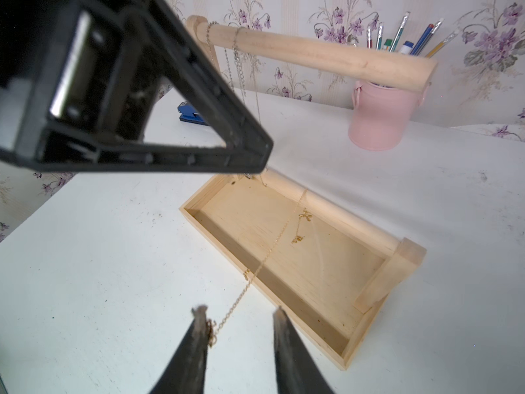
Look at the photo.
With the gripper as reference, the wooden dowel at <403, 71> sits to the right.
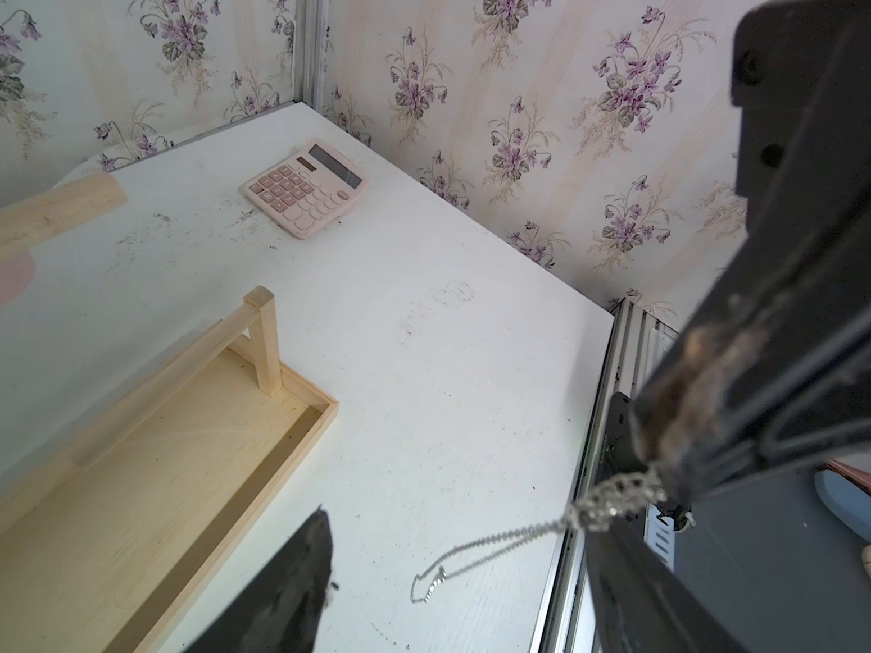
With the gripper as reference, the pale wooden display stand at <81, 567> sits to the left.
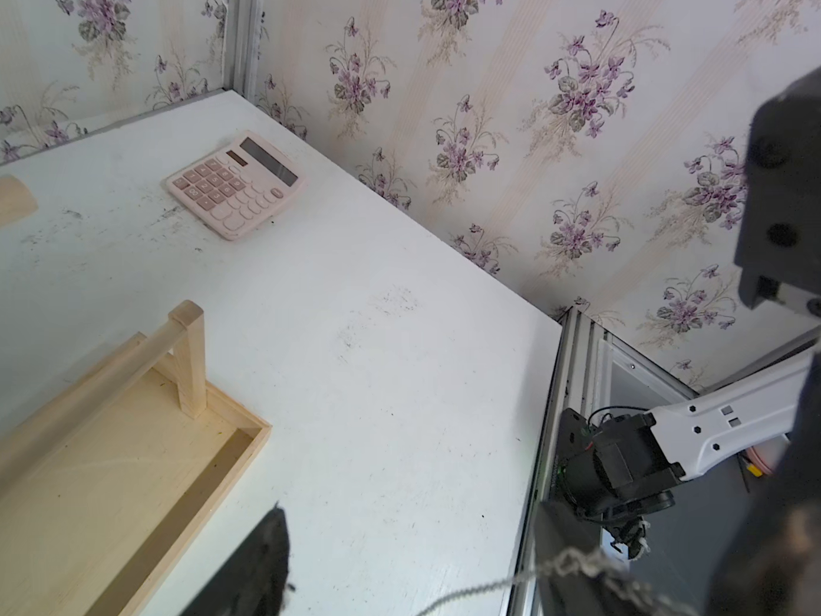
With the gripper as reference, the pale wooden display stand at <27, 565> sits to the left.
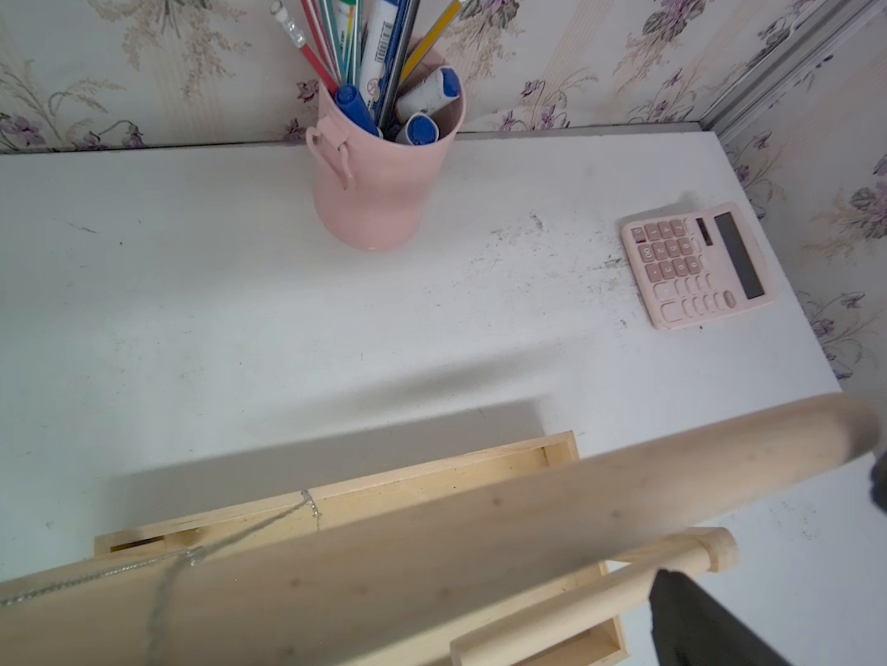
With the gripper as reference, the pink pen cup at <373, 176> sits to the left.
